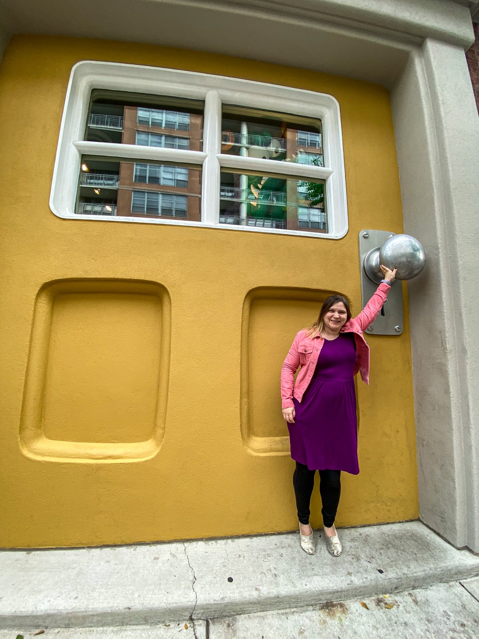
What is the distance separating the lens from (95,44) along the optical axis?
255cm

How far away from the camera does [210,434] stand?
2207 millimetres

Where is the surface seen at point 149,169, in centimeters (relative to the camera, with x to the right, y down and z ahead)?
(-80, -133, 262)

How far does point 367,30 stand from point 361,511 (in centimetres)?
396

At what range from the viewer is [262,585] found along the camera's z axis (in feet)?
5.79

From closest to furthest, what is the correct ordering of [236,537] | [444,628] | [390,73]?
[444,628], [236,537], [390,73]

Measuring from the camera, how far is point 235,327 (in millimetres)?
2322

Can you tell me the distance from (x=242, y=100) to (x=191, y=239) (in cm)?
147

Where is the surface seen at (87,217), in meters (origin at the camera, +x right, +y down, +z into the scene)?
(-1.18, -0.80, 2.29)

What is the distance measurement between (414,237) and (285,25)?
205 cm

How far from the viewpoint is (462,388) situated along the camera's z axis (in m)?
2.19

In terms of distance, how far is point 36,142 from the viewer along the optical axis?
2.38 metres

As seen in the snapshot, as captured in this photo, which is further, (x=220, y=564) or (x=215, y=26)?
(x=215, y=26)

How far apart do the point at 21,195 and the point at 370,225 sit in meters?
2.89

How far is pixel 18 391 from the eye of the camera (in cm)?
212

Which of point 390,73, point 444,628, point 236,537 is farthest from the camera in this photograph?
point 390,73

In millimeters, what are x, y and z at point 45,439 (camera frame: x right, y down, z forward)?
(-1440, 895, 2191)

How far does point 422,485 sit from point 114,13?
4.55m

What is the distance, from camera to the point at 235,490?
219cm

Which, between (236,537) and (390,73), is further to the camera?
(390,73)

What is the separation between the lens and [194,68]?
2609 mm

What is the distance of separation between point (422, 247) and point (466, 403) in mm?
1228
